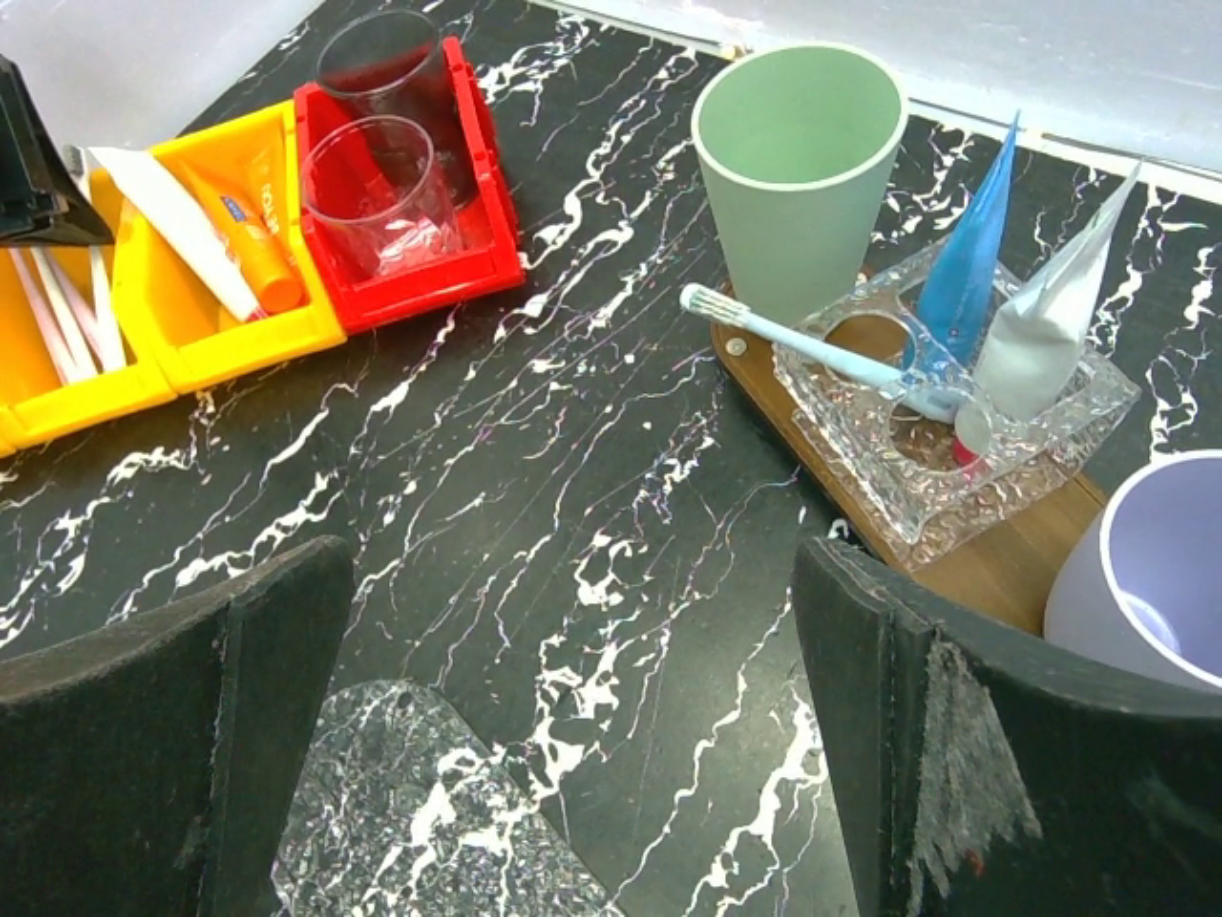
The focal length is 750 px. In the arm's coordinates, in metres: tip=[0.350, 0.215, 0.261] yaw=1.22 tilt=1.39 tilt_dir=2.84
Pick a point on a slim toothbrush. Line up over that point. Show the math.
Slim toothbrush: pixel (701, 300)
Where the gripper would land: (699, 739)
Offset right in the image ≈ 0.027 m
Offset up in the image ≈ 0.131 m
Image right, in the arm's axes = (cos(yaw), sin(yaw)) = (cos(1.22), sin(1.22)) = (0.344, 0.939)
Image up, in the arm's axes = (-sin(yaw), cos(yaw)) = (-0.939, 0.344)
Move = offset right * image right + offset up * image up = 0.027 * (0.344, 0.939) + 0.131 * (-0.939, 0.344) = (-0.114, 0.070) m
Goal = tip + move = (0.350, 0.215) + (-0.114, 0.070) = (0.236, 0.285) m
Distance to move = sqrt((-0.114)^2 + 0.070^2) = 0.134 m
Already lined up (within 0.02 m)? 0.134 >= 0.02, so no
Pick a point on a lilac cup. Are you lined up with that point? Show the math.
Lilac cup: pixel (1159, 577)
Where the gripper would land: (699, 739)
Offset right in the image ≈ 0.191 m
Offset up in the image ≈ 0.042 m
Image right, in the arm's axes = (cos(yaw), sin(yaw)) = (cos(1.22), sin(1.22)) = (0.344, 0.939)
Image up, in the arm's axes = (-sin(yaw), cos(yaw)) = (-0.939, 0.344)
Move = offset right * image right + offset up * image up = 0.191 * (0.344, 0.939) + 0.042 * (-0.939, 0.344) = (0.026, 0.194) m
Goal = tip + move = (0.350, 0.215) + (0.026, 0.194) = (0.376, 0.409) m
Distance to move = sqrt(0.026^2 + 0.194^2) = 0.196 m
Lined up (within 0.02 m)? 0.196 >= 0.02, so no
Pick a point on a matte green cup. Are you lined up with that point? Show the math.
Matte green cup: pixel (799, 125)
Where the gripper would land: (699, 739)
Offset right in the image ≈ 0.078 m
Offset up in the image ≈ 0.250 m
Image right, in the arm's axes = (cos(yaw), sin(yaw)) = (cos(1.22), sin(1.22)) = (0.344, 0.939)
Image up, in the arm's axes = (-sin(yaw), cos(yaw)) = (-0.939, 0.344)
Move = offset right * image right + offset up * image up = 0.078 * (0.344, 0.939) + 0.250 * (-0.939, 0.344) = (-0.208, 0.159) m
Goal = tip + move = (0.350, 0.215) + (-0.208, 0.159) = (0.142, 0.374) m
Distance to move = sqrt((-0.208)^2 + 0.159^2) = 0.262 m
Lined up (within 0.02 m)? 0.262 >= 0.02, so no
